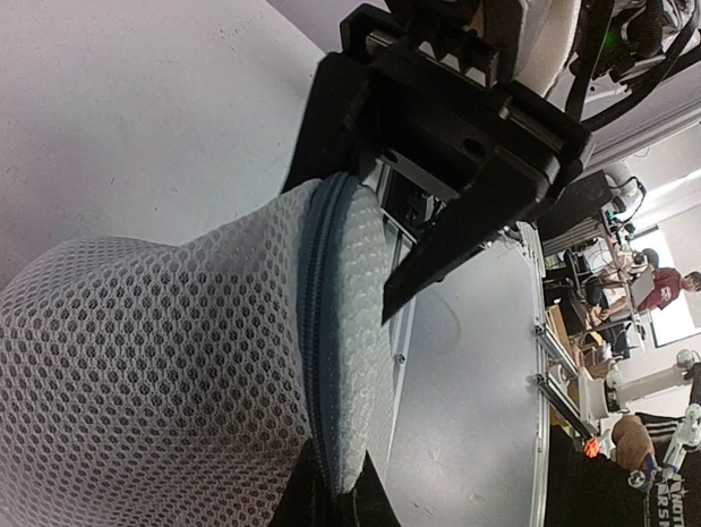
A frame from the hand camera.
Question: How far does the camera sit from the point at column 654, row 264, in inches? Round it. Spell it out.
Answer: ninety-five inches

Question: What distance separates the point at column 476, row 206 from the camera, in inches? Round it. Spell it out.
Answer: five inches

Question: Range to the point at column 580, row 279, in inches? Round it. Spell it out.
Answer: one hundred twenty-four inches

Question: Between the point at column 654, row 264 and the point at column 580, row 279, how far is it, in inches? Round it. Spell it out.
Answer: thirty-two inches

